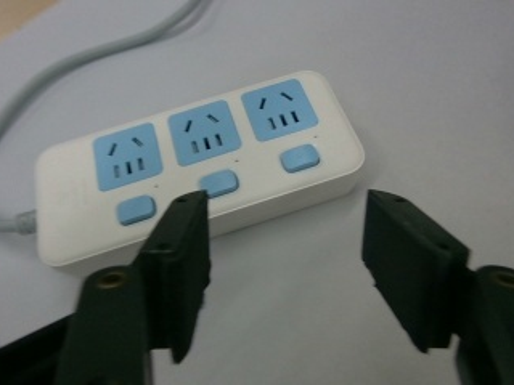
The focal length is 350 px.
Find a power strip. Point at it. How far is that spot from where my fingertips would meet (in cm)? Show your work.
Where the fingertips would meet: pixel (288, 215), depth ≈ 11.4 cm
Power strip: pixel (199, 166), depth ≈ 17.7 cm
Forward = object depth - fingertip depth = 17.7 - 11.4 = 6.3 cm
Right of the fingertips ≈ -3.9 cm
Down from the fingertips ≈ -2.1 cm
Distance = √(forward² + right² + down²) = √(6.3² + (-3.9)² + (-2.1)²) = 7.7 cm
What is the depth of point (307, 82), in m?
0.196
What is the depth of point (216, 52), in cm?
25.3
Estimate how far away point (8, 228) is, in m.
0.186
